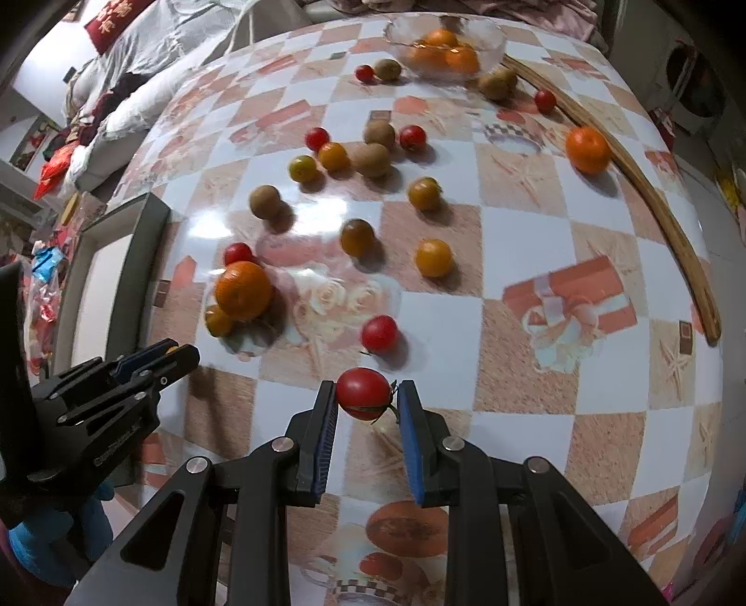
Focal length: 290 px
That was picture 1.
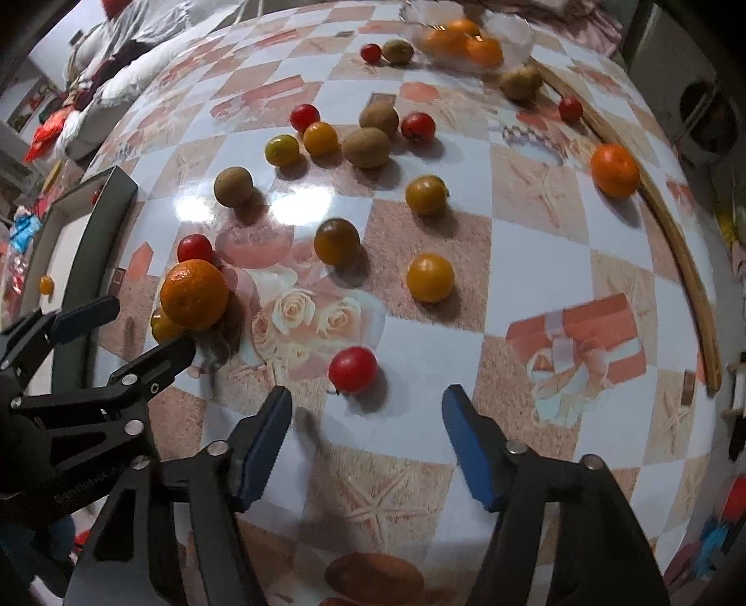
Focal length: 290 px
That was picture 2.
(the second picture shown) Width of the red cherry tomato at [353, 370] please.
2.2 cm
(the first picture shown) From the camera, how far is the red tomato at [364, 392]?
11.0 cm
